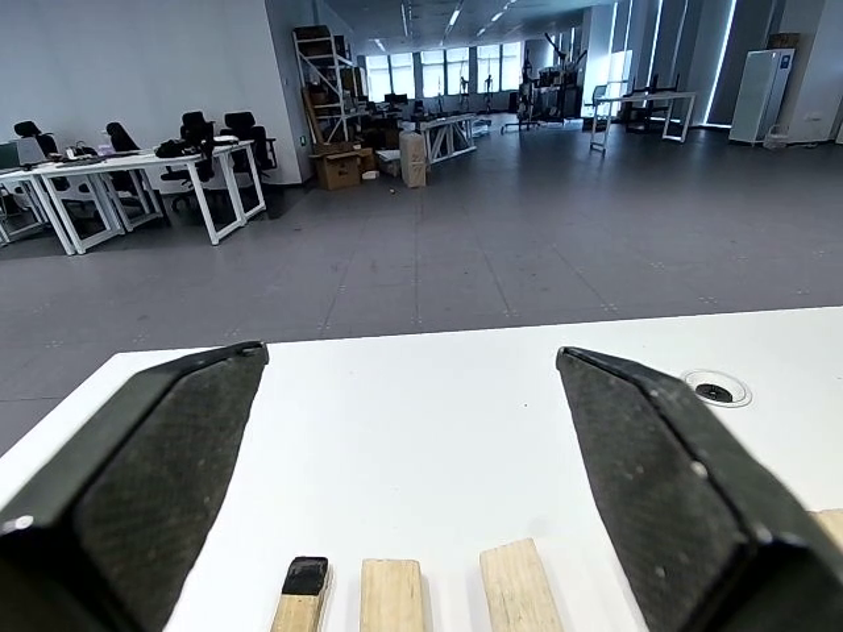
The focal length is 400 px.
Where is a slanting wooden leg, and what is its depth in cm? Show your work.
Position in the image: (519, 598)
Edge pixels: (488, 602), (547, 584)
Size in pixels = √((547 - 488)² + (602 - 584)²) = 62 px
Real size ≈ 3.6 cm
Depth = focal length · real size / size in pixels = 400 · 3.6 / 62 = 23.2 cm
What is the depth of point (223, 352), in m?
0.08
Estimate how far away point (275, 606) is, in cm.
25.0
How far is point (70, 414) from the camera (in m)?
0.42
